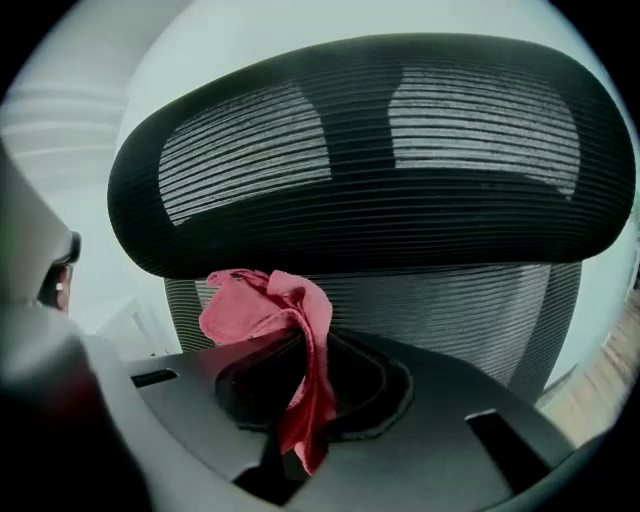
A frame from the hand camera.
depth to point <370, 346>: 7 centimetres
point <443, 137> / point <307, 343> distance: 16 centimetres
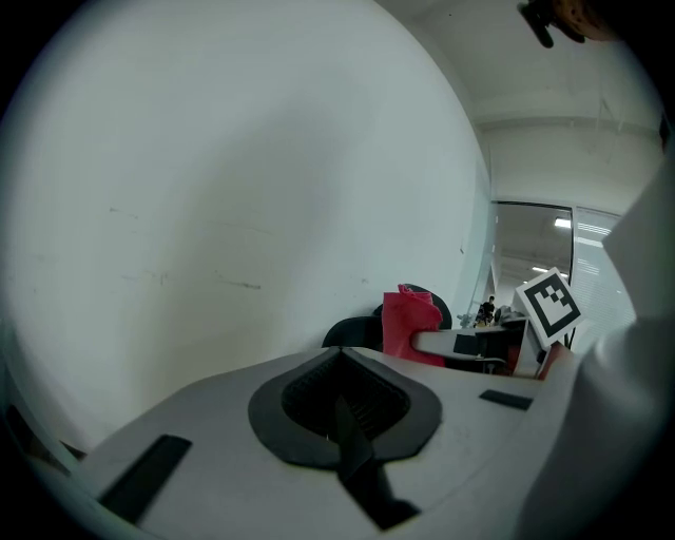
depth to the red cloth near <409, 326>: 18 centimetres
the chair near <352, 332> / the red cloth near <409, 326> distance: 18 centimetres
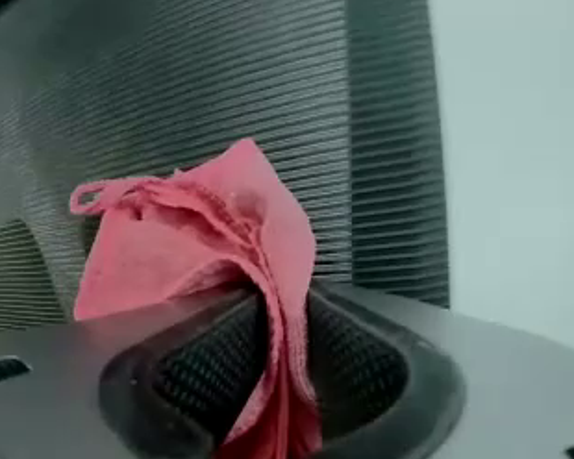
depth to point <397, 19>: 10 centimetres
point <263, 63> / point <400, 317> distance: 12 centimetres
